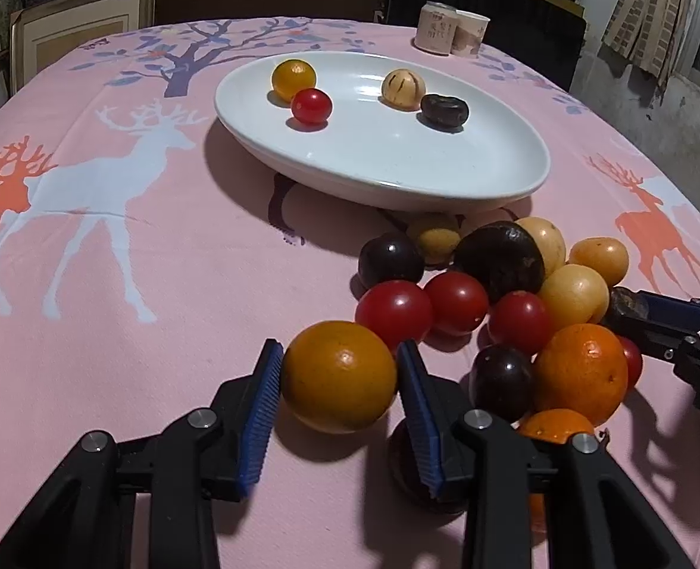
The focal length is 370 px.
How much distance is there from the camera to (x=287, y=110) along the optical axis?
0.881 ft

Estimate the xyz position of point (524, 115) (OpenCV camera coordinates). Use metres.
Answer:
(0.223, -0.210, 0.390)

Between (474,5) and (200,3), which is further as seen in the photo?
(474,5)

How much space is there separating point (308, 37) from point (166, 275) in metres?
0.488

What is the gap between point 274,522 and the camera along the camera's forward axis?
0.336ft

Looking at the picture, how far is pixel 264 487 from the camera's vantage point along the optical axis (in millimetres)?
110

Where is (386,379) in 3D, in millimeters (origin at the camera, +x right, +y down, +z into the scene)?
(11, 29, 109)

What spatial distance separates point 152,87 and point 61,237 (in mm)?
222

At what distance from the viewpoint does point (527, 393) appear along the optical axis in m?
0.125

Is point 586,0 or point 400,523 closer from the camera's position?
point 400,523

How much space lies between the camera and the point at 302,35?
477 mm

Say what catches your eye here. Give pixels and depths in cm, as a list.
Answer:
- worktop (106, 297): 14.3 cm

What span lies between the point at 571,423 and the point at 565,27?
1.841 meters

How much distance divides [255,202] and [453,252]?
11.5 centimetres

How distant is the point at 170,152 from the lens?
0.739ft

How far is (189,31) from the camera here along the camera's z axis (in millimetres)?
456

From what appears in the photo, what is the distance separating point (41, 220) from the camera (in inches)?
6.35

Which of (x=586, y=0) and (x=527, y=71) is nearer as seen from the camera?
(x=527, y=71)
